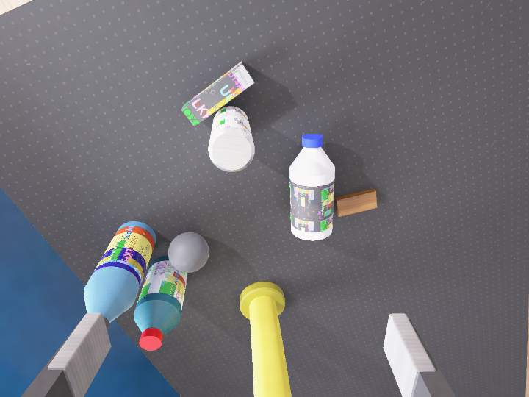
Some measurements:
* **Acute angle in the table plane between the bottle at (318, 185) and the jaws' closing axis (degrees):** 87°
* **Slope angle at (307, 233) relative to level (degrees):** 24°
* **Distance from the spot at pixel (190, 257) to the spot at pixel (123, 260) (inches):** 4 inches
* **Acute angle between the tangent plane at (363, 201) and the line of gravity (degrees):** 90°
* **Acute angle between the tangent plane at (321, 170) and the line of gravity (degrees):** 53°
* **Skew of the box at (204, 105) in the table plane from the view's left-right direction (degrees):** 34°
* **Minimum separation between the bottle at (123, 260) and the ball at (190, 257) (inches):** 1 inch
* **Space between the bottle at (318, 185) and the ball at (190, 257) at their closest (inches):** 6 inches
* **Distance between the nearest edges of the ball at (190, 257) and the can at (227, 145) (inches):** 6 inches
